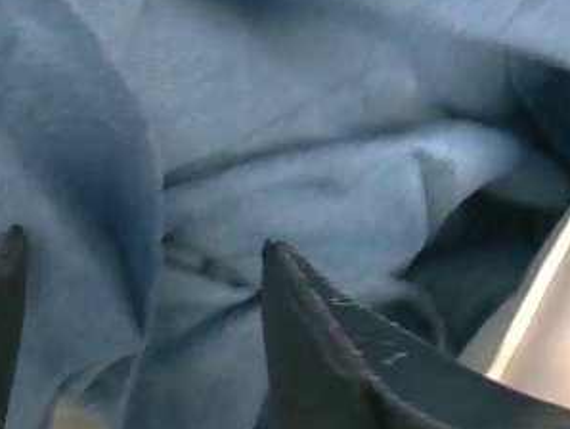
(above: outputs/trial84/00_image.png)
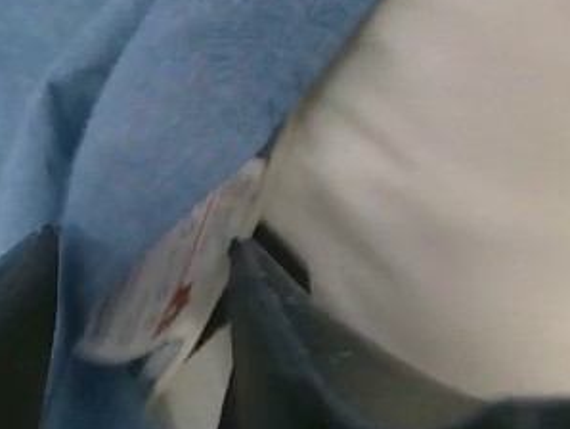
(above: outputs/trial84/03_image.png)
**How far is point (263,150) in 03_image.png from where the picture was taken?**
16.0 cm

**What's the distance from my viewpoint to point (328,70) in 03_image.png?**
15.8 cm

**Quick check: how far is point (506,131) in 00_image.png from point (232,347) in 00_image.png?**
10.5 cm

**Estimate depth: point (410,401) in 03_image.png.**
7.5 cm

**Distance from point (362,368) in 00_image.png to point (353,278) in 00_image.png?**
13.1 cm

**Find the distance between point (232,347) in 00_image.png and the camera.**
20.7 cm

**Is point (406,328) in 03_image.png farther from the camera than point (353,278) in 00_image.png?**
no

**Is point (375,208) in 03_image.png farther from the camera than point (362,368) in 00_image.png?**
yes

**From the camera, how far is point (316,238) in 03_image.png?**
16.0 cm

